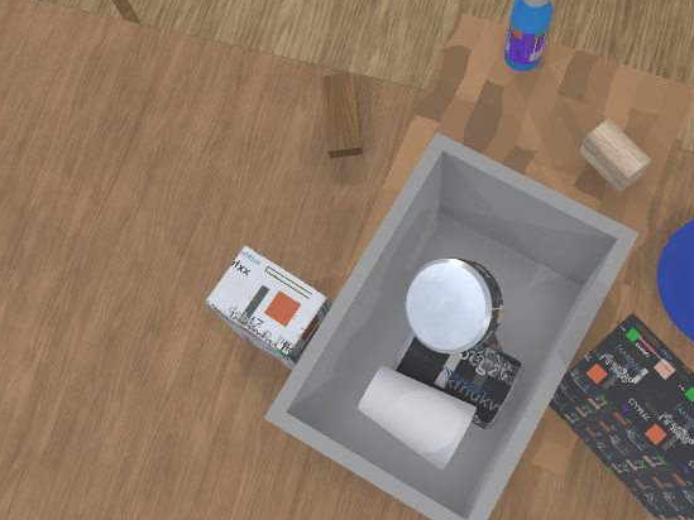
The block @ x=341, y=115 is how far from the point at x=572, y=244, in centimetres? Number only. 30.4
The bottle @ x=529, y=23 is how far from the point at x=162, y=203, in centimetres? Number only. 44.5
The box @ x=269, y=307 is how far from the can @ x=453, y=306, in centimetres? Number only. 16.2
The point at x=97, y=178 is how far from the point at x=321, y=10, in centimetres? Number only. 115.0
